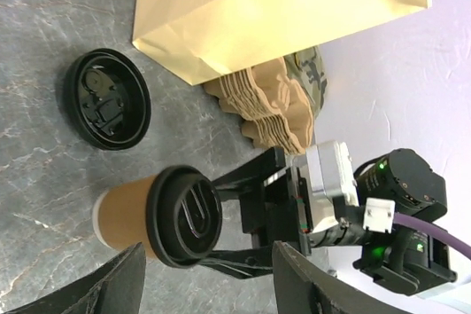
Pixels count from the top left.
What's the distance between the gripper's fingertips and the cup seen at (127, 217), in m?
0.153 meters away.
